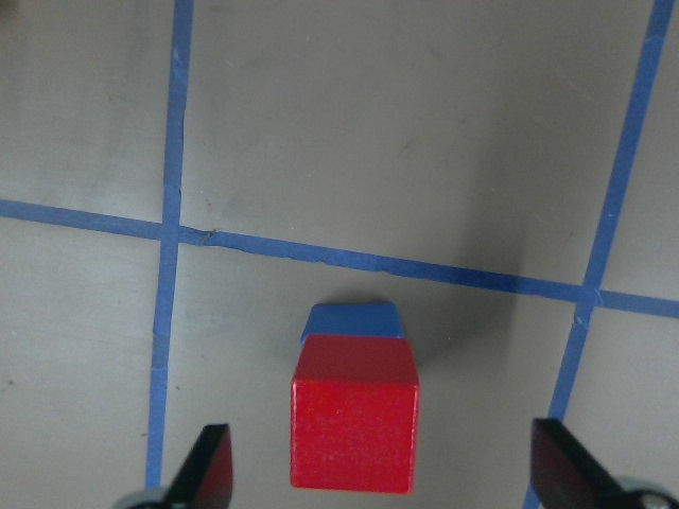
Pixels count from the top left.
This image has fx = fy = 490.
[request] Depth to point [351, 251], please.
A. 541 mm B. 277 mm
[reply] B. 277 mm
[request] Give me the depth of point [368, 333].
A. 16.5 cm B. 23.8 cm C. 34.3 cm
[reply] B. 23.8 cm
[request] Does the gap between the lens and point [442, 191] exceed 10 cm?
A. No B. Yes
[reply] B. Yes
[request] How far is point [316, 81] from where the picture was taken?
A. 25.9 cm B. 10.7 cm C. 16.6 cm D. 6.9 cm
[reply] A. 25.9 cm
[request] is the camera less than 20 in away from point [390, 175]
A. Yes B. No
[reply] A. Yes
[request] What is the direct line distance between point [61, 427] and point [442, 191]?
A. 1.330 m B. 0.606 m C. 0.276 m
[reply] C. 0.276 m
